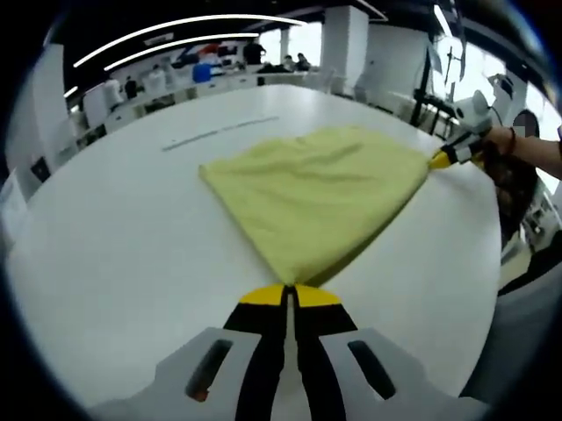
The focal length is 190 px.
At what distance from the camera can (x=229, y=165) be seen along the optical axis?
0.247 metres

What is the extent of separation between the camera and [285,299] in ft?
0.314

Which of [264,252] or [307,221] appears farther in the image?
[307,221]

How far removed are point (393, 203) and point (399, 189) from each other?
3.8 cm

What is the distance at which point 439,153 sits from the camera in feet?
0.862

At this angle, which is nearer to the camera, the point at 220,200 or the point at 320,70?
the point at 220,200

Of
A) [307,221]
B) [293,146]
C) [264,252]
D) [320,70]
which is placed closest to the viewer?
[264,252]

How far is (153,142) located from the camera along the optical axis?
34.8cm

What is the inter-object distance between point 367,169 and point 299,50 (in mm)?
5850

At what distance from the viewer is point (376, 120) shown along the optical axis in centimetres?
48.6

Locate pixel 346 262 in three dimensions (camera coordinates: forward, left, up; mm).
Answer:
(150, -50, -48)

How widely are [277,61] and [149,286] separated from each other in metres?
6.374

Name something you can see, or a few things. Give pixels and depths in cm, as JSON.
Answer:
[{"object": "pale yellow garment", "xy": [316, 197], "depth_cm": 19.6}, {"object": "white table", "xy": [133, 246], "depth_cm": 14.8}]

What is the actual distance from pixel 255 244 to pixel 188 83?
236.6 cm

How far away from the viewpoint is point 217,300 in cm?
12.3

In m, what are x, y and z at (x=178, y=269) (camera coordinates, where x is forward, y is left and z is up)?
(0.138, 0.096, -0.055)

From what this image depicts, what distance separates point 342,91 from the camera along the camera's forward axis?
2957mm

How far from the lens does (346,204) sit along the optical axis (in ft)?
0.622
